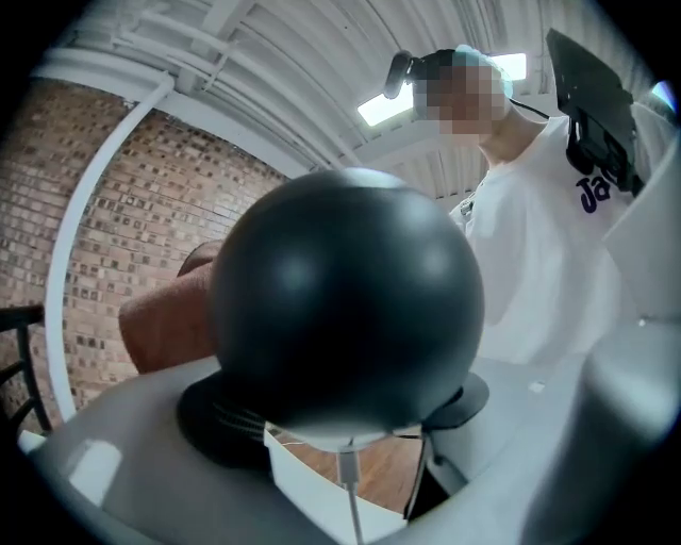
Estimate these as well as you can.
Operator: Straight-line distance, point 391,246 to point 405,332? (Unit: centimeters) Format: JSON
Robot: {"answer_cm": 3.9}
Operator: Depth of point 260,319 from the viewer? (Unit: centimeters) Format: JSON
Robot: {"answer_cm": 6.7}
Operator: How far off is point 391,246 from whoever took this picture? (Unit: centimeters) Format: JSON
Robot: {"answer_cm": 6.8}
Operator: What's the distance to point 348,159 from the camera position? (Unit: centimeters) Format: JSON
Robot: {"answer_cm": 171.4}
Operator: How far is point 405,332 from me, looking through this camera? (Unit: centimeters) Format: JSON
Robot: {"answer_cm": 6.6}
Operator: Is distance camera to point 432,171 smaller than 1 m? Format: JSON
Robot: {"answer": false}
